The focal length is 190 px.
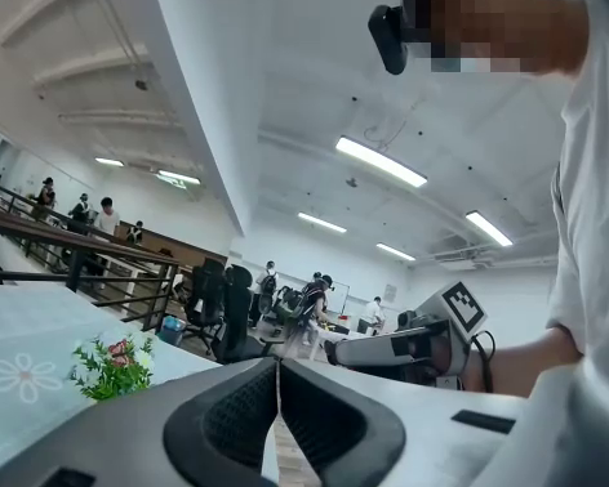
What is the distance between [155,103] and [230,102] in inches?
90.42

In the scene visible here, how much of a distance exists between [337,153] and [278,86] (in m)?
1.449

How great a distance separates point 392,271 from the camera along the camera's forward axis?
242.00 inches

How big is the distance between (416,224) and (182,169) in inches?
244.58

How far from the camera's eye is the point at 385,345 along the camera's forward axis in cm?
17.8

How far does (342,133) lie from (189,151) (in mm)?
3410

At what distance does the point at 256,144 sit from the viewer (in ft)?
10.993

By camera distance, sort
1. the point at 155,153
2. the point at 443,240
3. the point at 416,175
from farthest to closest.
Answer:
1. the point at 443,240
2. the point at 155,153
3. the point at 416,175

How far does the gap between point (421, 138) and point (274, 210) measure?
13.364 feet

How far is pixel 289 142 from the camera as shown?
320.4 centimetres

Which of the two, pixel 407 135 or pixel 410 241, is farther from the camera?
pixel 410 241

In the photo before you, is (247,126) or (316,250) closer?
(247,126)

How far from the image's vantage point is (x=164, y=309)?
68.32 inches

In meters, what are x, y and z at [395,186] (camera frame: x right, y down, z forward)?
(1.766, -1.123, 3.646)

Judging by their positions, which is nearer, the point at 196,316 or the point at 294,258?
the point at 196,316

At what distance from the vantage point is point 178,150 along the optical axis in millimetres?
3885

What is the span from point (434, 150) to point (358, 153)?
4.960ft

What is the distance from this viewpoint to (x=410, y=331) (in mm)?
185

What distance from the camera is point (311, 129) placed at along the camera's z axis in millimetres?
3024

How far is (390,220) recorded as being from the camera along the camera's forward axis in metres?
4.811

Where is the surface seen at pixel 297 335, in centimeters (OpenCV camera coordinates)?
(-7.8, 128.0, 252.6)

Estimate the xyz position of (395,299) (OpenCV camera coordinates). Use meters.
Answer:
(3.007, 1.777, 6.022)

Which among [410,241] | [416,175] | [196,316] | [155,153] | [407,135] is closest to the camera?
[196,316]
